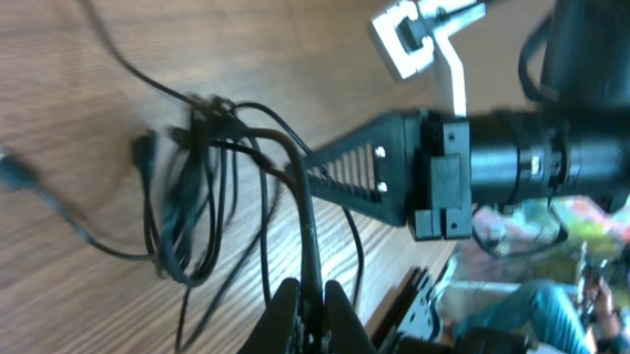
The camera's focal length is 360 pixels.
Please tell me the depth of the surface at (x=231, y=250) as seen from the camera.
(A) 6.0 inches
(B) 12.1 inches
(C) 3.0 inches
(B) 12.1 inches
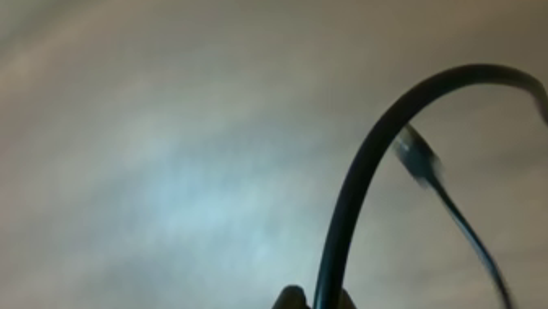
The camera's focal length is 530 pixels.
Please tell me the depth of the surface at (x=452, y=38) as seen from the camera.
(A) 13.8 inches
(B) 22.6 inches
(A) 13.8 inches
